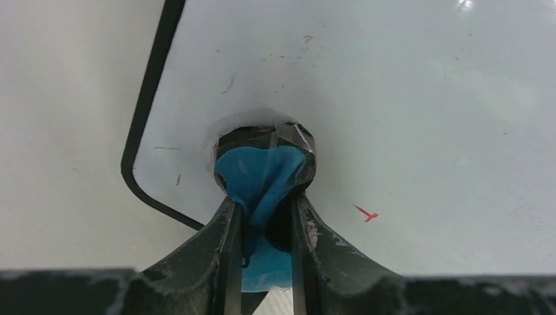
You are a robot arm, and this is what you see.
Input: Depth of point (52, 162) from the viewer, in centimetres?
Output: about 18.9 cm
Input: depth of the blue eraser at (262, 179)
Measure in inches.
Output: about 5.0 in
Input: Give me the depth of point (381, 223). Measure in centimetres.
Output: about 14.4 cm
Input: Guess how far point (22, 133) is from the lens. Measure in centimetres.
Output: about 18.7 cm
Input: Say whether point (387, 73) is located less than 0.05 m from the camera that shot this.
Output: no
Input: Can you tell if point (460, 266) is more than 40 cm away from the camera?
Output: no
